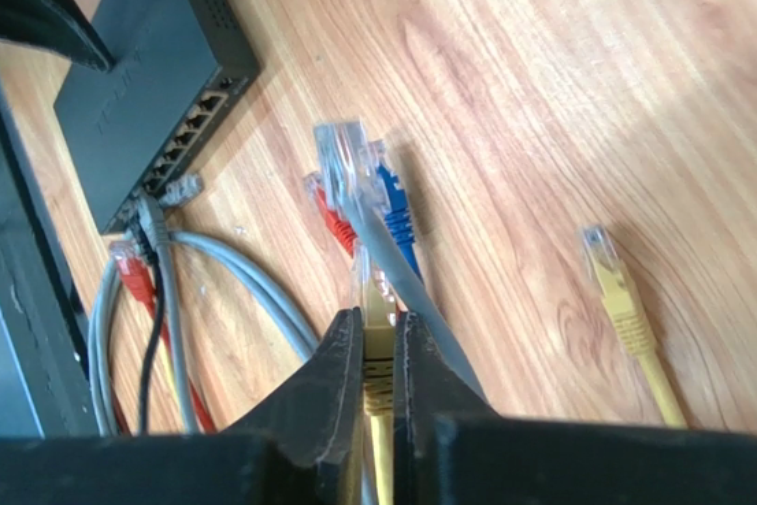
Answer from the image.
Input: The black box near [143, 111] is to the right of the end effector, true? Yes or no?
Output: no
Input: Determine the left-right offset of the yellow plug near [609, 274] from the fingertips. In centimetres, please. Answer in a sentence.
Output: The lateral shift required before the jaws line up with the yellow plug near [609, 274] is 7.6 centimetres right.
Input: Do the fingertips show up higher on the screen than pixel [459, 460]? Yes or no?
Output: Yes.
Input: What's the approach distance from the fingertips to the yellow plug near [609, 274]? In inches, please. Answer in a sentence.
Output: The approach-axis offset between the TCP and the yellow plug near [609, 274] is 1.5 inches.
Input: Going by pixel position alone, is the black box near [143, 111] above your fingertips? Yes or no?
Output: Yes.
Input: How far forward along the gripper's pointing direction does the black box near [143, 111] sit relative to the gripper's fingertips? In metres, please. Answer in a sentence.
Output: In the pointing direction, the distance still to close between the jaws and the black box near [143, 111] is 0.178 metres.
